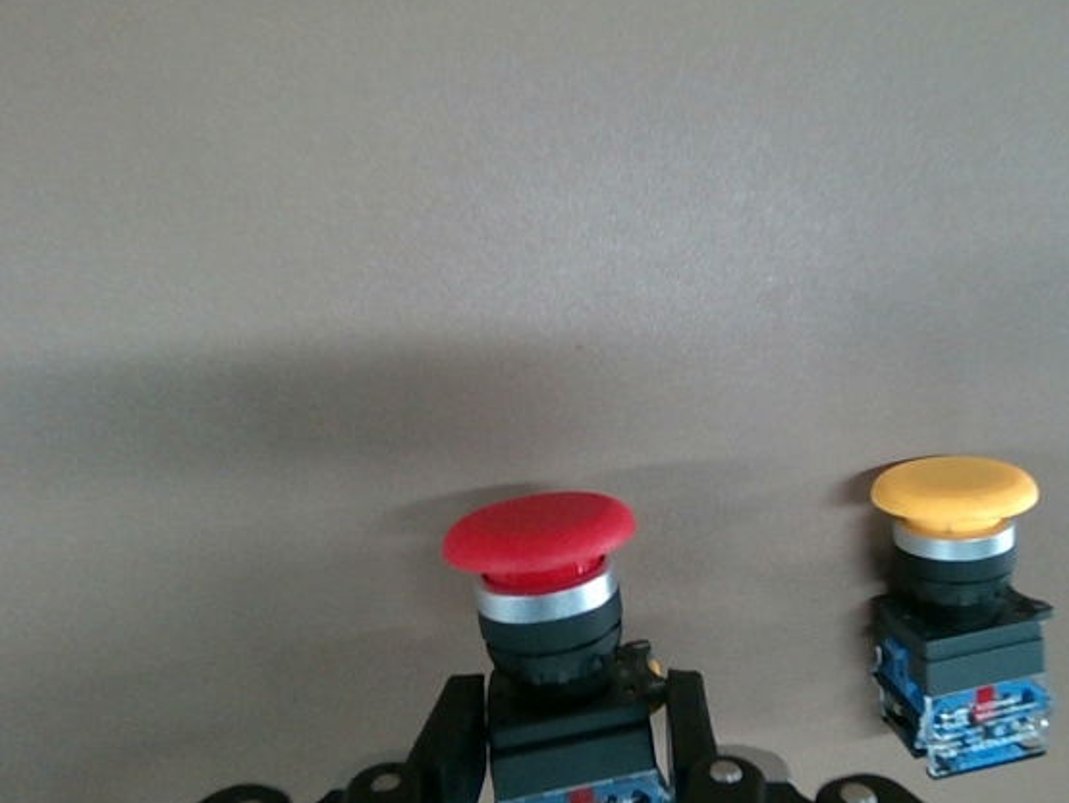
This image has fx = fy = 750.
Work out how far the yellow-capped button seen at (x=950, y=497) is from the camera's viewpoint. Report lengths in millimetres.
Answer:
175
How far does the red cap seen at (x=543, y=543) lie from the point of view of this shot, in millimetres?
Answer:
149
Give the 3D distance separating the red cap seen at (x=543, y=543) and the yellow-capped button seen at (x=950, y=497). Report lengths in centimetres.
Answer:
9.7
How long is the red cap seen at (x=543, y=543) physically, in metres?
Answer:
0.040
